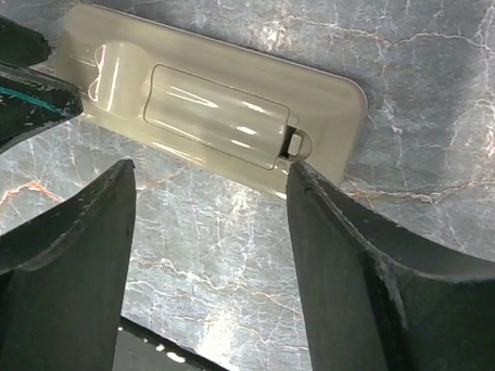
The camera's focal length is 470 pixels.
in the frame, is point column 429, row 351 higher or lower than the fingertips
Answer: lower
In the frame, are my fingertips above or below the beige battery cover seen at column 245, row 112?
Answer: below
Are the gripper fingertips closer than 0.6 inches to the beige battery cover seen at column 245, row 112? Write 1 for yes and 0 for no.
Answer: 0
